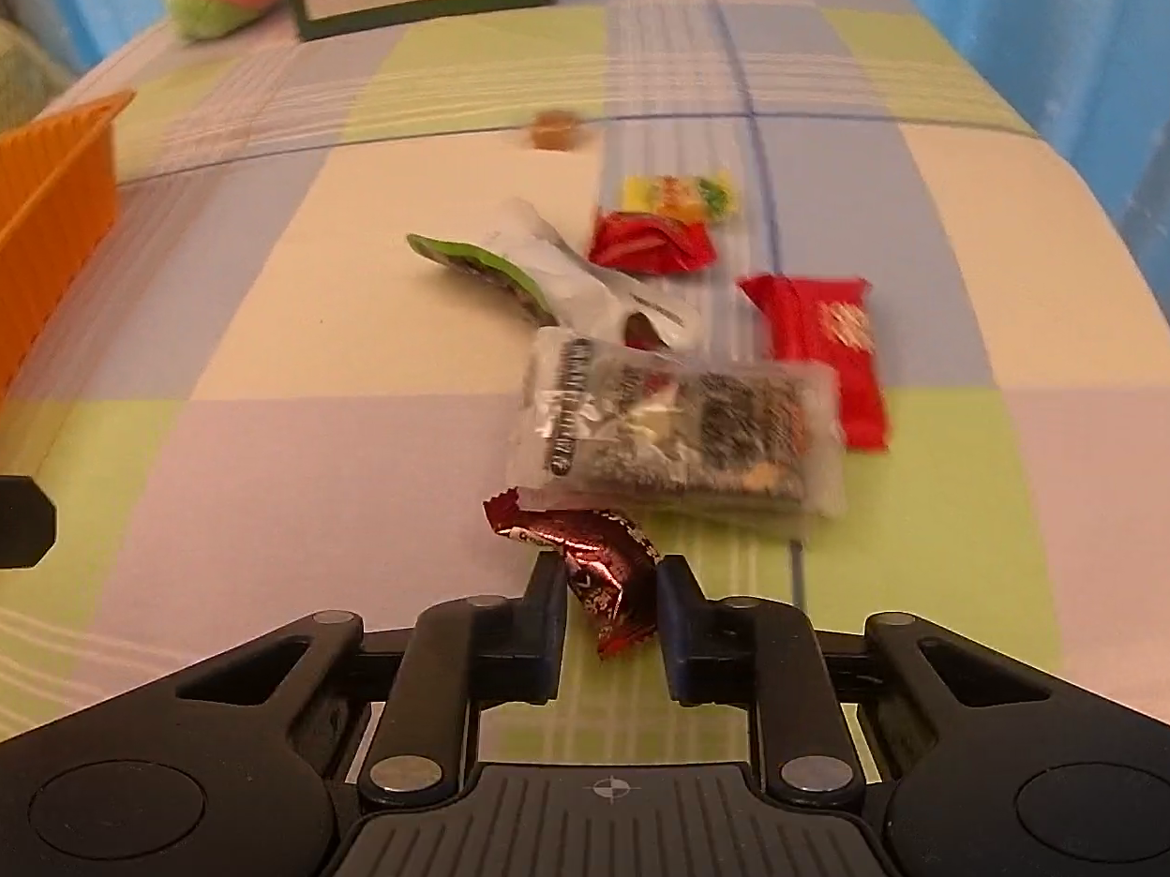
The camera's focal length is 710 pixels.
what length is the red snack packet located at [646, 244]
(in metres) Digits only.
0.045
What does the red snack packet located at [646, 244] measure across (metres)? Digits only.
0.022
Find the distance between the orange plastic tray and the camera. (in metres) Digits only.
0.245
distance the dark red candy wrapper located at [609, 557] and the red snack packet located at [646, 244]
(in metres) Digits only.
0.140
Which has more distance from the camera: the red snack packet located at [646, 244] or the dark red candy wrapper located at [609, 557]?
red snack packet
